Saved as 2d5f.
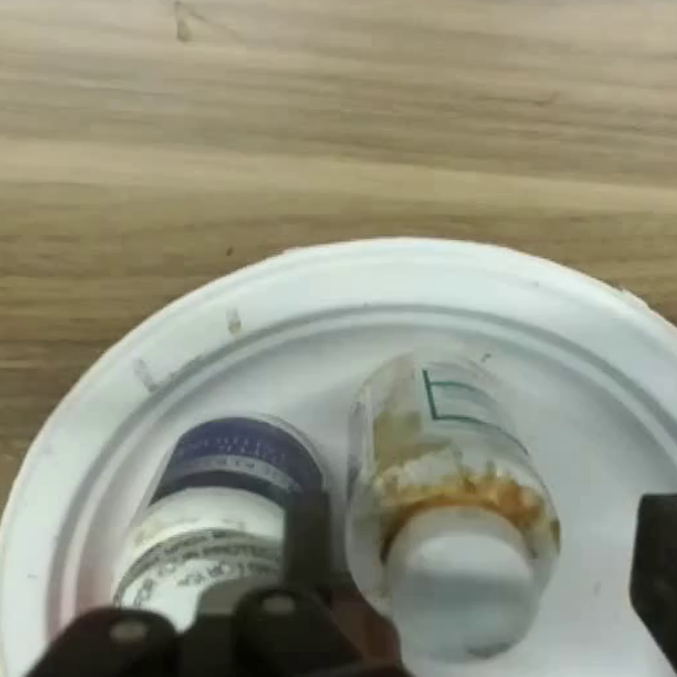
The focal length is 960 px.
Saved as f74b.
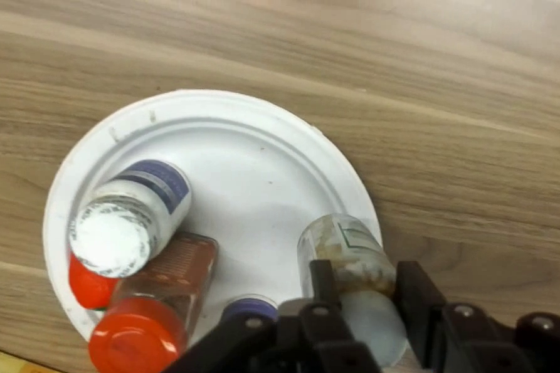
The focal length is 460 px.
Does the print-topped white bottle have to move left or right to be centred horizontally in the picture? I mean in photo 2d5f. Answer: Left.
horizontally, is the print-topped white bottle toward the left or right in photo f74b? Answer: Left.
